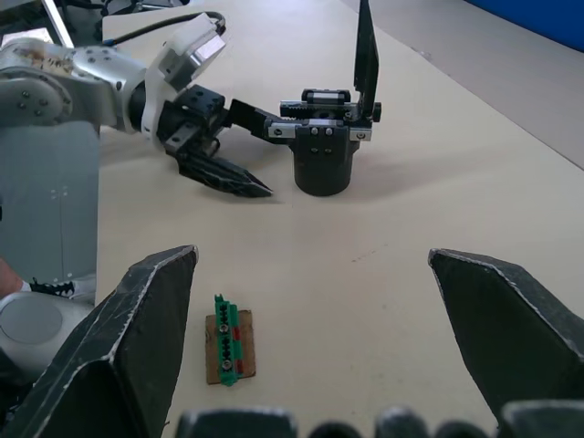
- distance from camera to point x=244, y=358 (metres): 0.194
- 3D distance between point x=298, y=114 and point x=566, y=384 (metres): 0.234
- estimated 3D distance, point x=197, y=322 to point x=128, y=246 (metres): 0.085
